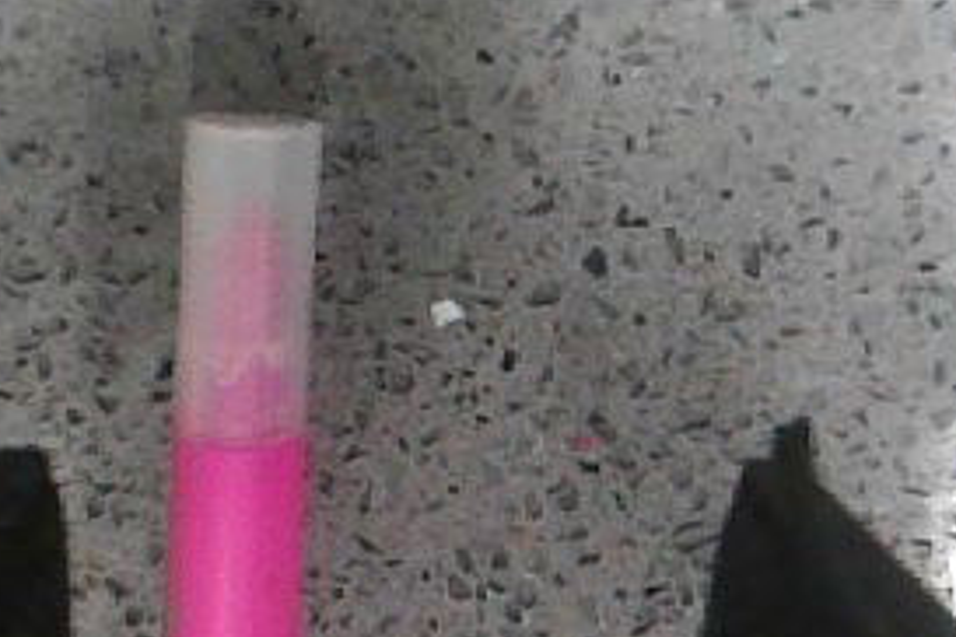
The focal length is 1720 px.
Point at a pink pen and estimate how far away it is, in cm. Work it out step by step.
Pixel: (246, 166)
Endpoints: (170, 555), (303, 561)
Span in pixels = √((303 − 170)² + (561 − 555)²) = 133 px
True span ≈ 1.5 cm
Distance = focal length × true span / span in pixels = 1720 × 1.5 / 133 = 19.4 cm
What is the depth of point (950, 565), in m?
0.190
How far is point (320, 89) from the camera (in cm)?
19.9
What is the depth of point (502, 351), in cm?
19.7
